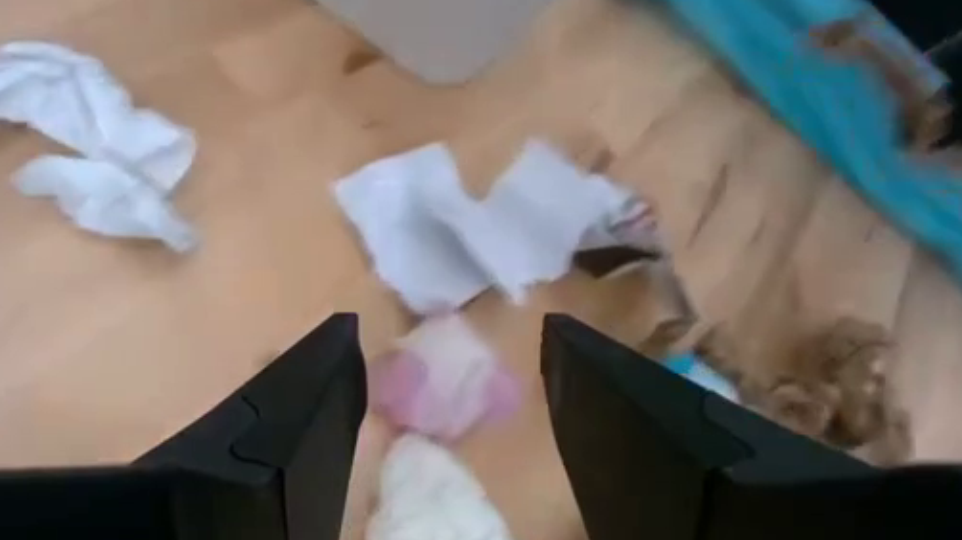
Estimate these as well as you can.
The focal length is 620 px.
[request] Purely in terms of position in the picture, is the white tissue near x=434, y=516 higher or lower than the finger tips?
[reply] Lower
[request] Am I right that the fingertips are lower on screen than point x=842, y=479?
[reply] No
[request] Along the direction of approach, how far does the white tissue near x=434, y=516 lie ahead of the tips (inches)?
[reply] Around 3.3 inches
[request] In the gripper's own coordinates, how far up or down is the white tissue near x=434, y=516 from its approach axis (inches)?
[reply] 4.7 inches down
